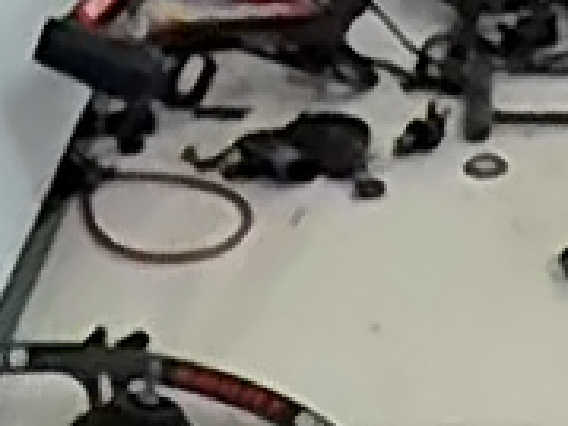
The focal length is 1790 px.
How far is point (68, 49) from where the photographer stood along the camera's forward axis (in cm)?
172.2

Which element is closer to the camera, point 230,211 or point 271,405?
point 271,405

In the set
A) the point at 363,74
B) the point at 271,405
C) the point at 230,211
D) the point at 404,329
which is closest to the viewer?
the point at 271,405

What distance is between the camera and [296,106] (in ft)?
7.205

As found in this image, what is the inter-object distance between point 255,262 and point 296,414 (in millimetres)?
359

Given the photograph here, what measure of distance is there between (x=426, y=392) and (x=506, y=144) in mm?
432

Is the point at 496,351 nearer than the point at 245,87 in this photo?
Yes

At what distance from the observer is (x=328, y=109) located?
2.167m

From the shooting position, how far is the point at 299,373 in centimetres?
170.3

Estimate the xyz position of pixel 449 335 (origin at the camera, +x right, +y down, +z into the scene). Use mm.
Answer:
(163, 121, 1760)

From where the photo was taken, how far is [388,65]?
2.208m

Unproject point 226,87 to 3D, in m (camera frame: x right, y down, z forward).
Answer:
(-0.071, -0.158, 2.263)

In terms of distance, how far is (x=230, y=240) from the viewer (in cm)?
195.0

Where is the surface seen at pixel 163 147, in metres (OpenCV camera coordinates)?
(-0.140, -0.076, 2.104)

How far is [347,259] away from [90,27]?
359 mm

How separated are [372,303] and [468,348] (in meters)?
0.109

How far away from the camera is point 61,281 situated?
1901mm

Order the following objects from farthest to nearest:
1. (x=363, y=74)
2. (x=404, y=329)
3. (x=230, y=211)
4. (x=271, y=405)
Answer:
(x=363, y=74) > (x=230, y=211) > (x=404, y=329) > (x=271, y=405)

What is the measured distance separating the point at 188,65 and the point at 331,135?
232 mm

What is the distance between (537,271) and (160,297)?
392 millimetres

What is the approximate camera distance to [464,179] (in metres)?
1.970

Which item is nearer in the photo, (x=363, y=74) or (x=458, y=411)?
(x=458, y=411)

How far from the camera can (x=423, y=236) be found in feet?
6.213
